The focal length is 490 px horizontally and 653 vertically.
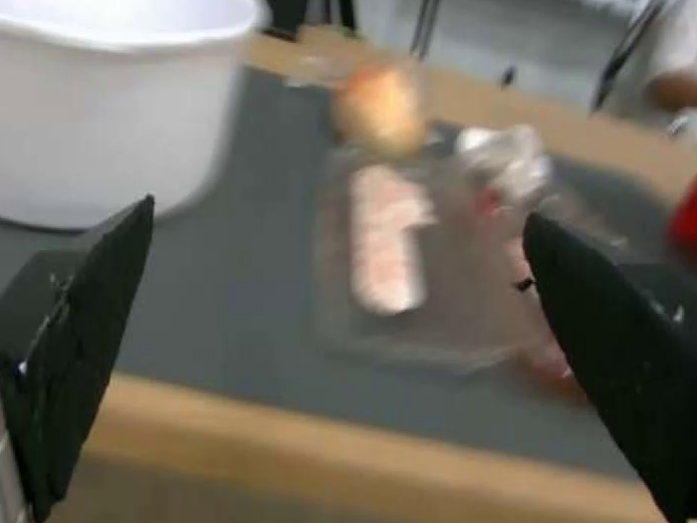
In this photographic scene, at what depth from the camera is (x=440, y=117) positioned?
2.001 feet

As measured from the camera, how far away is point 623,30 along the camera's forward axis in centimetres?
300.1

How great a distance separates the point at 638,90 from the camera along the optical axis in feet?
6.624

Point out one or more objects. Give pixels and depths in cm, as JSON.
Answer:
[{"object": "bowl", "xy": [42, 57], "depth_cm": 20.0}]

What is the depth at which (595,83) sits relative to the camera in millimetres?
3163

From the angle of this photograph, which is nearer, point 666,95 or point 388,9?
point 666,95

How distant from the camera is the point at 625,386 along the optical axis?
99mm

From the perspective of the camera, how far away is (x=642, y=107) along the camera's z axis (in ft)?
6.553

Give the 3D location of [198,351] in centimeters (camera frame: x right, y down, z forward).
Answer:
(-7.4, 3.3, 23.1)

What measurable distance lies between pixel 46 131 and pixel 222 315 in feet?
0.366

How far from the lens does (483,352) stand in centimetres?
29.8

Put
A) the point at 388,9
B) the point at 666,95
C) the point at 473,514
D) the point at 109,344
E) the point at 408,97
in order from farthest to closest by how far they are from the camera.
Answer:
the point at 388,9 → the point at 666,95 → the point at 408,97 → the point at 473,514 → the point at 109,344

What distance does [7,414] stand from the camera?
0.227 ft

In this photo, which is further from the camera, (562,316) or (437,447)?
(437,447)

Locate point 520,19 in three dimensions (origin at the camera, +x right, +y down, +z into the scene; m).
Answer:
(1.032, -1.103, 2.972)

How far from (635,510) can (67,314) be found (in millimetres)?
267

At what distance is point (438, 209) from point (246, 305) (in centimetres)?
20.6
